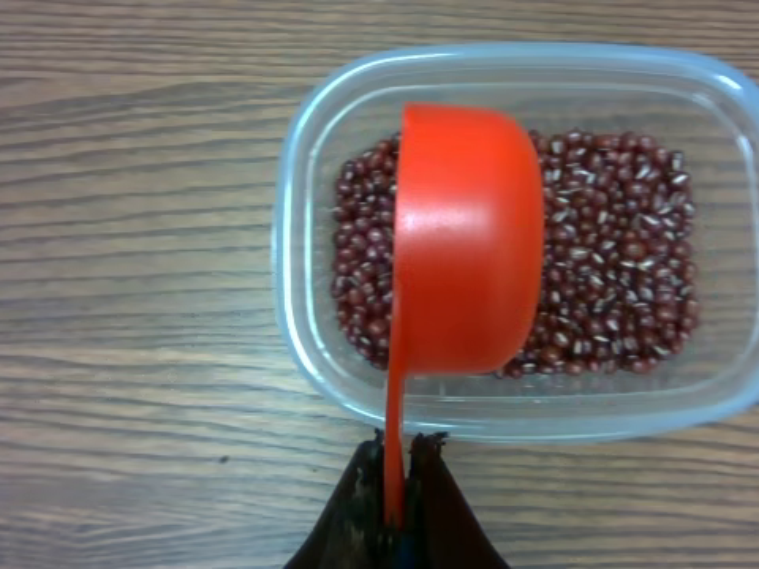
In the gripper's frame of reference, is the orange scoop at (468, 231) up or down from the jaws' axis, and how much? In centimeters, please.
4.1cm up
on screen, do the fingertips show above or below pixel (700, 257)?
below
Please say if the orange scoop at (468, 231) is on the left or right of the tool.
right
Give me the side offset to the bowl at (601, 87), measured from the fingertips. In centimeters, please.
6.1cm right
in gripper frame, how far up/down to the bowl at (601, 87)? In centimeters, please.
6.0cm up
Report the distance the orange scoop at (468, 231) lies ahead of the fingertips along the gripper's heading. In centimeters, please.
roughly 1.7cm
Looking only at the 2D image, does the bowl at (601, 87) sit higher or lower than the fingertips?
higher
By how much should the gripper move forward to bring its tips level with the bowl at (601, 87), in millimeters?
roughly 104mm
